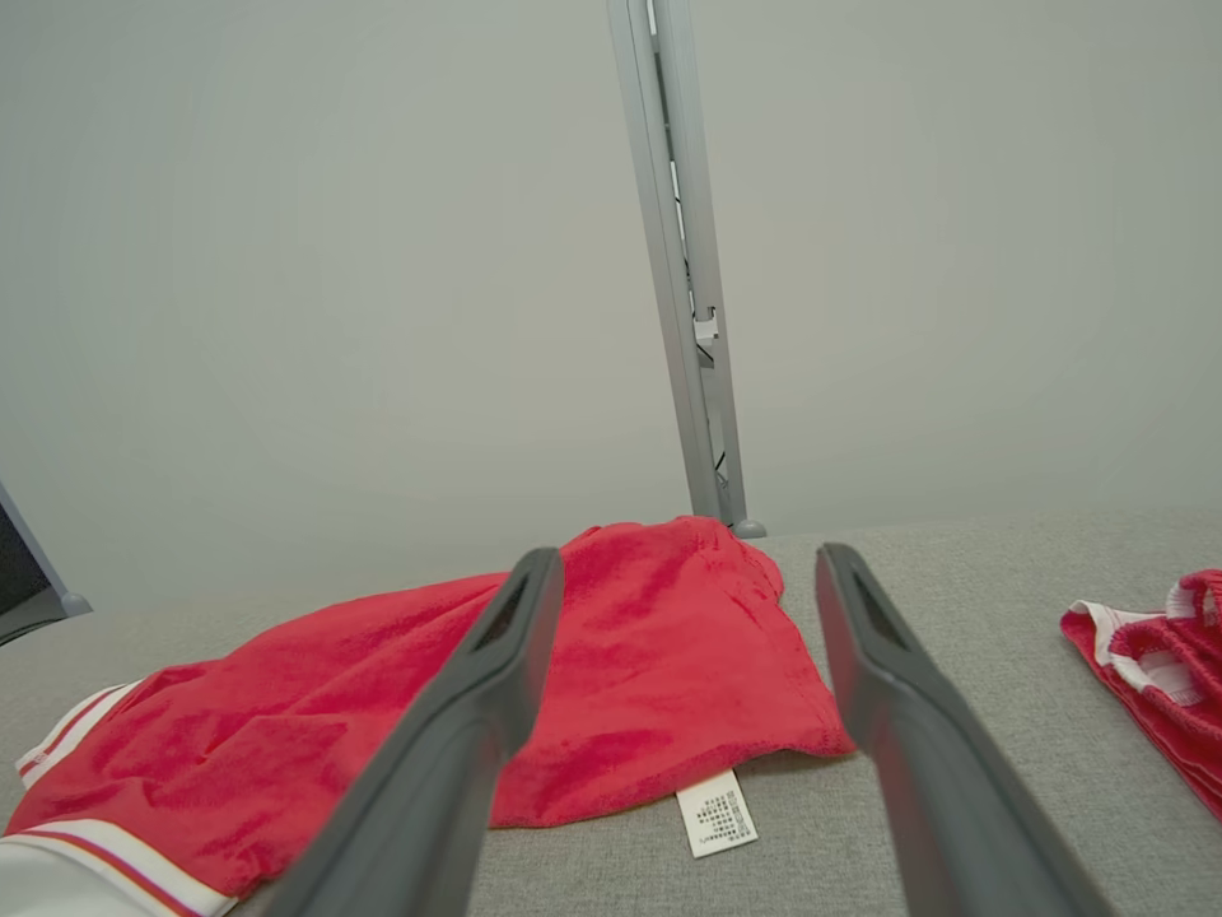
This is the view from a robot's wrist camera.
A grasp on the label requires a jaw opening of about 24 mm.
